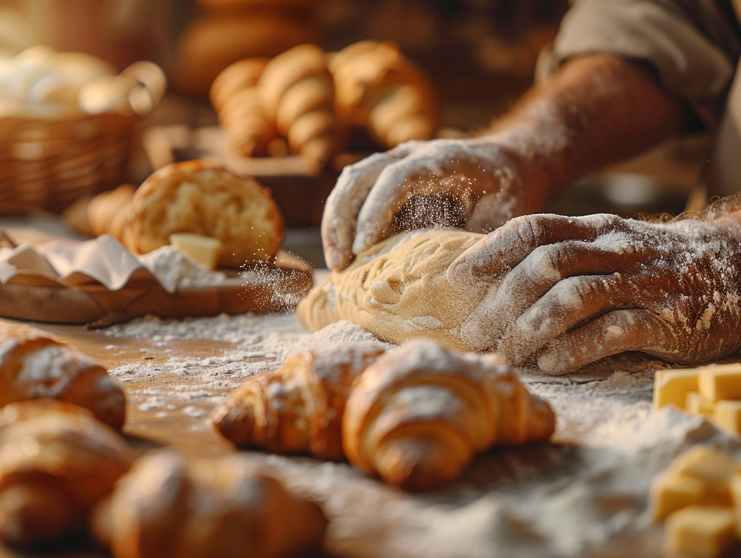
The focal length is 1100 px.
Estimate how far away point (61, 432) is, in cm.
53.7
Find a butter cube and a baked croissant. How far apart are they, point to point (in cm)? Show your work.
Butter cube: pixel (675, 493), depth ~ 53.4 cm
Baked croissant: pixel (436, 413), depth ~ 56.5 cm
Difference across the image ~ 12.0 cm
Depth difference = 56.5 - 53.4 = 3.1 cm
Total distance = sqrt(difference across the image**2 + depth difference**2) = sqrt(12.0**2 + 3.1**2) = 12.4 cm
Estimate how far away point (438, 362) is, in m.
0.59
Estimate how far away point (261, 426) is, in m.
0.61
